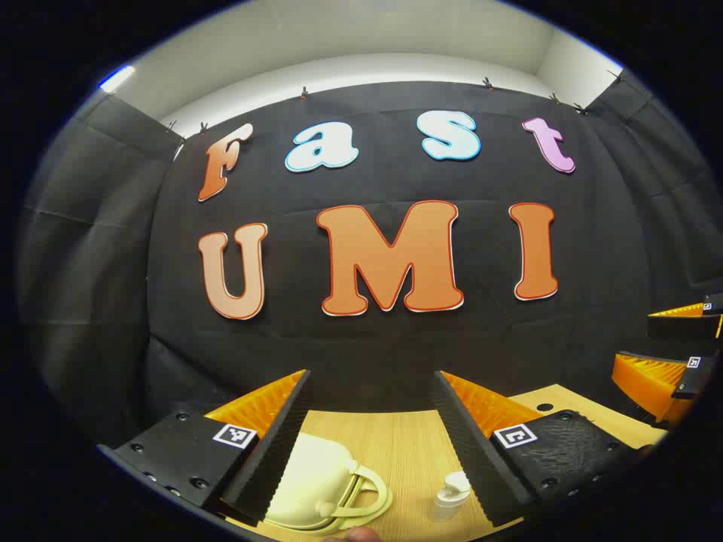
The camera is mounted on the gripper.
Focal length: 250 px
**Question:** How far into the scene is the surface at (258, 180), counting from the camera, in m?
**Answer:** 0.703 m

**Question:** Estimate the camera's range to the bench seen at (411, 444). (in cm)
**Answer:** 46.3 cm

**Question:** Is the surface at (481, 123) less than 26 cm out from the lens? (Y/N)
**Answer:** N

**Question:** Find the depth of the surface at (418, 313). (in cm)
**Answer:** 63.6 cm

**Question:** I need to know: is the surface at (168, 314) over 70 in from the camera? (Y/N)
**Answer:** N

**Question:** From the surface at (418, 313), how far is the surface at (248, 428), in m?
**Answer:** 0.603 m

